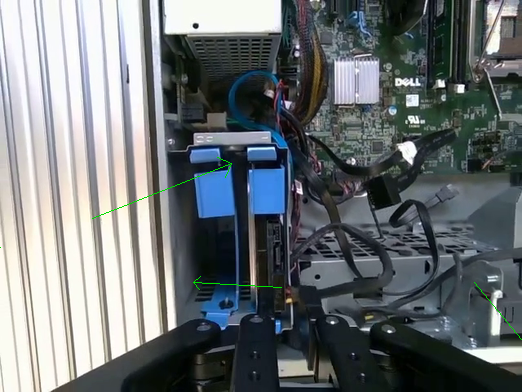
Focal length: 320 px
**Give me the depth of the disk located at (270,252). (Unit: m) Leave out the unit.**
0.196

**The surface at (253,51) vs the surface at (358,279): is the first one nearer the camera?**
Yes.

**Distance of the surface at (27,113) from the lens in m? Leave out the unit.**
0.327

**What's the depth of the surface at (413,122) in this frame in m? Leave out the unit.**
0.322

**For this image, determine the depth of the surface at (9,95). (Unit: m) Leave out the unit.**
0.324

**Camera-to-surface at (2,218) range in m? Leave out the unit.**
0.337

